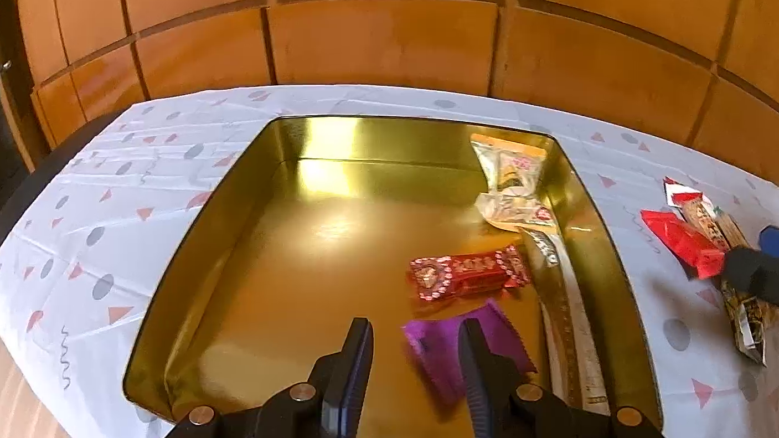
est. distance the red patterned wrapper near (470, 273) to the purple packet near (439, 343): 6 centimeters
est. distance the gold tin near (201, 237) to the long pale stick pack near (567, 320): 25 centimeters
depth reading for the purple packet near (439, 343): 18 centimeters
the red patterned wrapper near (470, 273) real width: 3 centimeters
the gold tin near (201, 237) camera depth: 21 centimeters
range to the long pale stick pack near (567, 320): 20 centimeters
